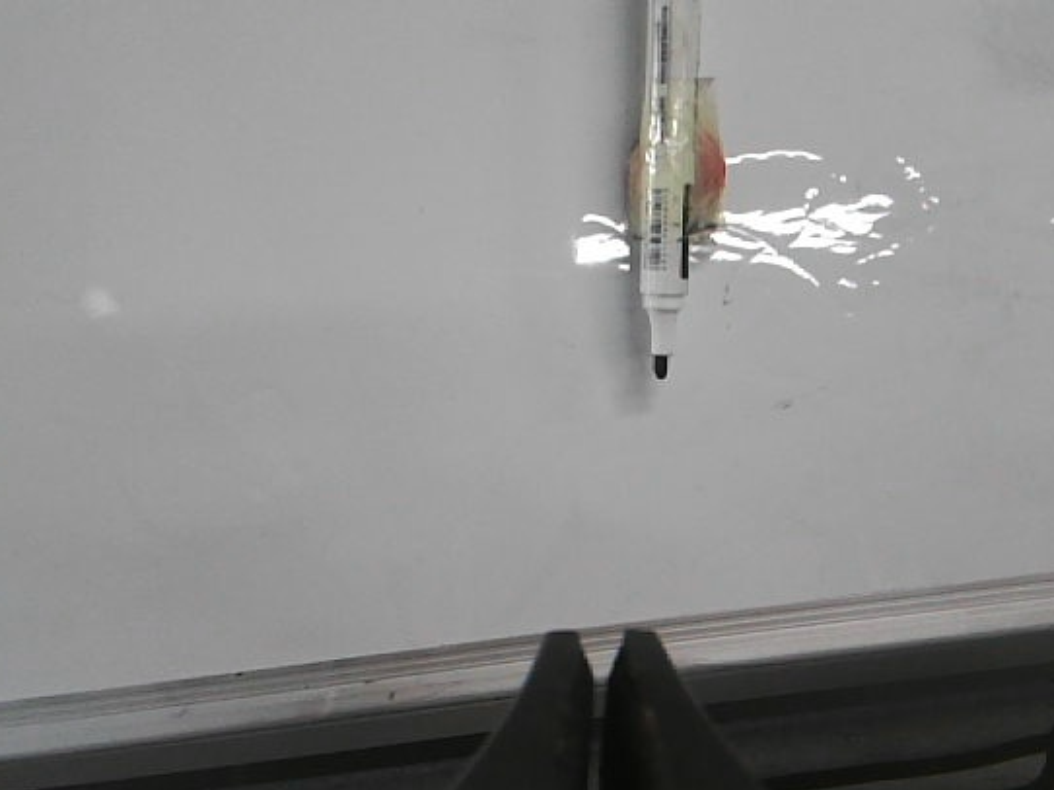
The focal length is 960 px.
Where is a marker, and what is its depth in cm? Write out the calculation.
Pixel: (669, 244)
Edge pixels: (642, 188), (689, 190)
Size in the image = sqrt((689 - 642)^2 + (190 - 188)^2) = 47 px
True size ≈ 1.4 cm
Depth = focal length * true size / size in the image = 960 * 1.4 / 47 = 28.6 cm
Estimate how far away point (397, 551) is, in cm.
31.0
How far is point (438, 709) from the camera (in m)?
0.32
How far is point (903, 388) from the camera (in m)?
0.32
